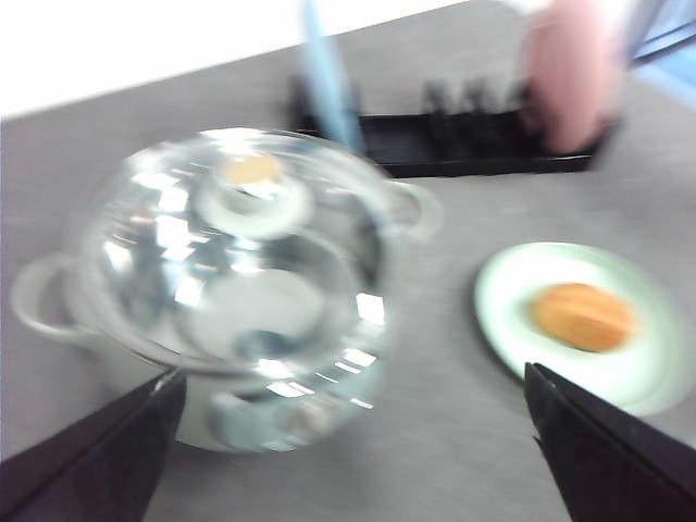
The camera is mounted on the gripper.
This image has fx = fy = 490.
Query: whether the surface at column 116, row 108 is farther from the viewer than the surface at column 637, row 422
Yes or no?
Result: Yes.
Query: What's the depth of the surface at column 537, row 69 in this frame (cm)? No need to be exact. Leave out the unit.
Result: 64
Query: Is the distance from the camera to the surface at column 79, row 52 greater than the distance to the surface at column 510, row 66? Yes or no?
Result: No.
